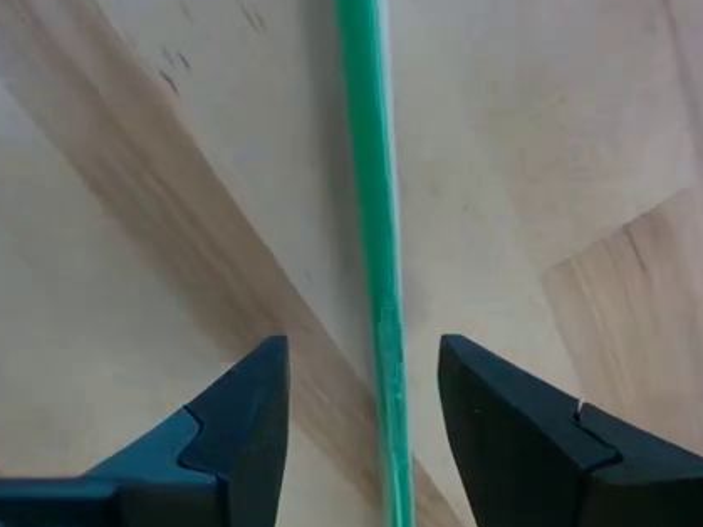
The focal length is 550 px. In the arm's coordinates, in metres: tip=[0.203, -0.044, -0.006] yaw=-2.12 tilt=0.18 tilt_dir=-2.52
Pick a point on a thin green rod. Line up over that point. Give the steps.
Thin green rod: pixel (374, 260)
Spot straight below the gripper: (367, 341)
Error right in the picture: about 0.001 m
Error up in the picture: about 0.019 m
Picture right, in the arm's axes = (cos(yaw), sin(yaw)) = (cos(-2.12), sin(-2.12)) = (-0.522, -0.853)
Picture up, in the arm's axes = (-sin(yaw), cos(yaw)) = (0.853, -0.522)
Move = error right * picture right + error up * picture up = 0.001 * (-0.522, -0.853) + 0.019 * (0.853, -0.522) = (0.016, -0.011) m
New position = tip + move = (0.203, -0.044) + (0.016, -0.011) = (0.219, -0.055) m
Distance to move = sqrt(0.016^2 + (-0.011)^2) = 0.019 m
Already lined up (within 0.02 m)? 0.019 < 0.02, so yes
